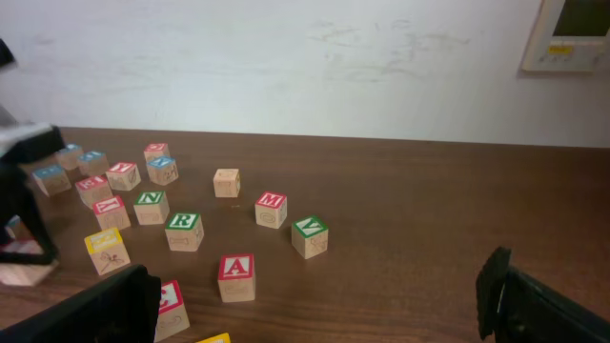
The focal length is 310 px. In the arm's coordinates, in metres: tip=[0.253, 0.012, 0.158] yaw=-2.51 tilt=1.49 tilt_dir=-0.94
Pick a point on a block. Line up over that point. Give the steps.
Block: pixel (235, 272)
Spot straight below the gripper: below the image
Error right in the image ≈ -0.061 m
Error up in the image ≈ 0.132 m
Image right, in the arm's axes = (cos(yaw), sin(yaw)) = (cos(-2.51), sin(-2.51)) = (-0.807, -0.590)
Image up, in the arm's axes = (-sin(yaw), cos(yaw)) = (0.590, -0.807)
Move = error right × image right + error up × image up = -0.061 × (-0.807, -0.590) + 0.132 × (0.590, -0.807) = (0.127, -0.071) m
New position = tip + move = (0.253, 0.012) + (0.127, -0.071) = (0.380, -0.059) m
Distance to move = √(0.127² + (-0.071)²) = 0.145 m
Already lined up (within 0.02 m)? 0.145 ≥ 0.02, so no
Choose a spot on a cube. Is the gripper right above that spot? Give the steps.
Cube: pixel (105, 244)
Spot straight below the gripper: below the image
Error right in the image ≈ -0.198 m
Error up in the image ≈ 0.166 m
Image right, in the arm's axes = (cos(yaw), sin(yaw)) = (cos(-2.51), sin(-2.51)) = (-0.807, -0.590)
Image up, in the arm's axes = (-sin(yaw), cos(yaw)) = (0.590, -0.807)
Move = error right × image right + error up × image up = -0.198 × (-0.807, -0.590) + 0.166 × (0.590, -0.807) = (0.258, -0.017) m
New position = tip + move = (0.253, 0.012) + (0.258, -0.017) = (0.511, -0.005) m
Distance to move = √(0.258² + (-0.017)²) = 0.259 m
Lined up (within 0.02 m)? 0.259 ≥ 0.02, so no
